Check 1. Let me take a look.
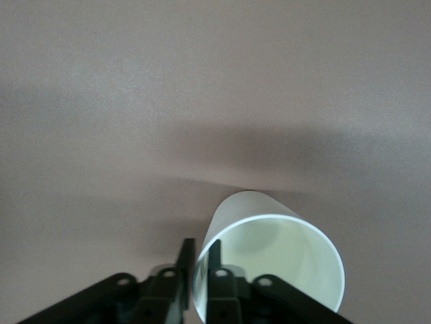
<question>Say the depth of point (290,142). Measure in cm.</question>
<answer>20.2</answer>
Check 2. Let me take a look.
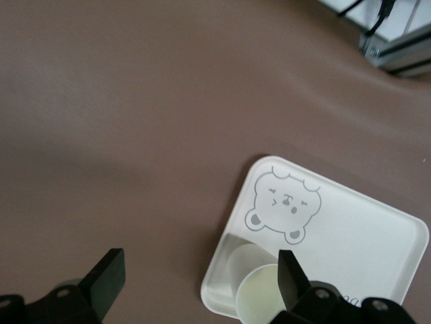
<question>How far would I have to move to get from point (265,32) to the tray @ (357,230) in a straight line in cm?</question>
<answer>30.5</answer>
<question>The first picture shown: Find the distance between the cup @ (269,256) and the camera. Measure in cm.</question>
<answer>20.4</answer>
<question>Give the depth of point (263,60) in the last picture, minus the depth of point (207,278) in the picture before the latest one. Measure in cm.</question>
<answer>21.7</answer>
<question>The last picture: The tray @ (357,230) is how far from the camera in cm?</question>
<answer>37.9</answer>
